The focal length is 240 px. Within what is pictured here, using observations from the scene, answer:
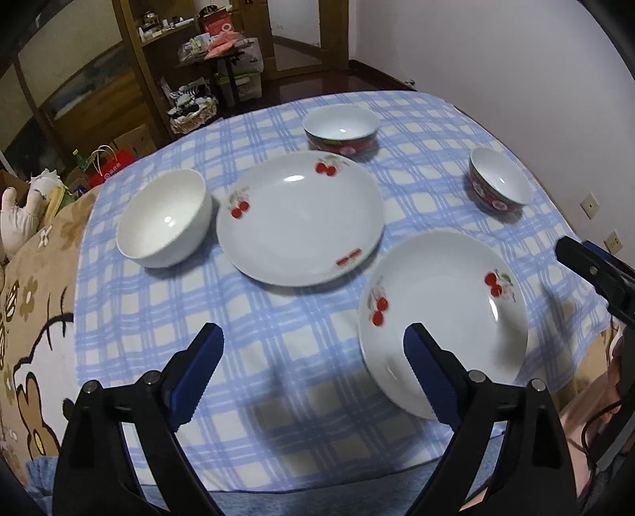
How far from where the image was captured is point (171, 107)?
1.000 meters

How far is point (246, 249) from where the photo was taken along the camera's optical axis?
262 millimetres

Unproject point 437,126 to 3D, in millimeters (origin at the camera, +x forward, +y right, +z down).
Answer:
(376, 237, -253)

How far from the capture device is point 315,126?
1.085ft

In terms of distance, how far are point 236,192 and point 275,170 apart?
0.059 meters

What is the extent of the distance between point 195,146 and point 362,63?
1950 millimetres

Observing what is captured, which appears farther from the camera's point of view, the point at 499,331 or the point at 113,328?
the point at 113,328

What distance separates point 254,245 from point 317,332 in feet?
0.388

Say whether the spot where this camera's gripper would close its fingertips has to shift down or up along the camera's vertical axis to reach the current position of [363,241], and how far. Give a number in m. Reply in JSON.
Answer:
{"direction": "up", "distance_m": 0.053}

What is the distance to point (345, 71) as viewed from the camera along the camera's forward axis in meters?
1.694

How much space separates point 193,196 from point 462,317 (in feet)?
1.143

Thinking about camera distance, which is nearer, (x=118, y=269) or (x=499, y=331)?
(x=499, y=331)

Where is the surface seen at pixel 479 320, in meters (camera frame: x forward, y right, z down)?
(0.209, 0.173, 0.065)

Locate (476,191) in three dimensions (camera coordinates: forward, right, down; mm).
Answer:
(273, 221, -93)

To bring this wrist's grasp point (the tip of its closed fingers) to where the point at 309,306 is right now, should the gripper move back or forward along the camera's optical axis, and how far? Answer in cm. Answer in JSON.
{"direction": "forward", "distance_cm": 10.5}

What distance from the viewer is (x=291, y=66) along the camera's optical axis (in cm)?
158.4

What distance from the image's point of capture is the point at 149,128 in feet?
2.994

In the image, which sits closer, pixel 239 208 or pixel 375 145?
pixel 239 208

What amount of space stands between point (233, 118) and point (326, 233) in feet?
1.140

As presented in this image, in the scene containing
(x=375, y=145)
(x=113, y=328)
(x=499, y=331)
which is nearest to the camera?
(x=499, y=331)

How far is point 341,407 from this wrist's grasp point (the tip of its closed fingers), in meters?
0.114

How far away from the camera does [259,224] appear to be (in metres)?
0.283

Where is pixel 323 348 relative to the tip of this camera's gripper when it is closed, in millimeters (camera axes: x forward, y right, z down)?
(85, 9, 48)

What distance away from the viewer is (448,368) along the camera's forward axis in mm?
71

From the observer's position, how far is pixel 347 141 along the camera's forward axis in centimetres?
28.8

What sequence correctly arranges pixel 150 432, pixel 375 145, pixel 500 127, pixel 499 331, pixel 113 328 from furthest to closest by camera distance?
pixel 500 127 > pixel 375 145 > pixel 113 328 > pixel 499 331 > pixel 150 432

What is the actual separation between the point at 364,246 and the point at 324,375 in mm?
130
